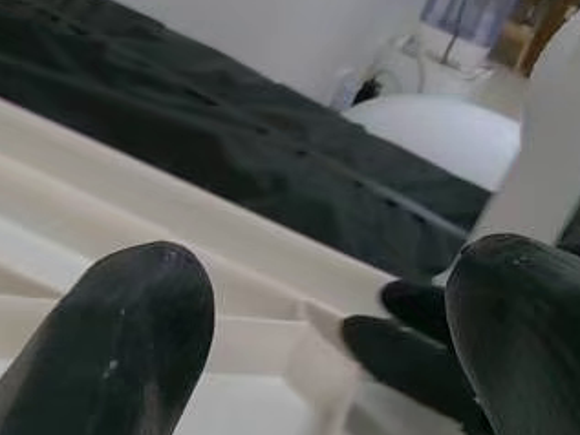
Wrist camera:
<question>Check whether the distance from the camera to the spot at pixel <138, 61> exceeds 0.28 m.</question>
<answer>yep</answer>
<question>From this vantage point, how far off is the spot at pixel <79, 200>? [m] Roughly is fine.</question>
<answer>0.35 m</answer>
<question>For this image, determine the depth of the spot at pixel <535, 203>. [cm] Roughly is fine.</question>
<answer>36 cm</answer>
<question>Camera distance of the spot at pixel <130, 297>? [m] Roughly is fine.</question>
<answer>0.08 m</answer>
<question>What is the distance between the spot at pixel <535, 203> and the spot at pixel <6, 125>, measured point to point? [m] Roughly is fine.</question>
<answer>0.27 m</answer>
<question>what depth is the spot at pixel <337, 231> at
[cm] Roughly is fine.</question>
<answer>47 cm</answer>
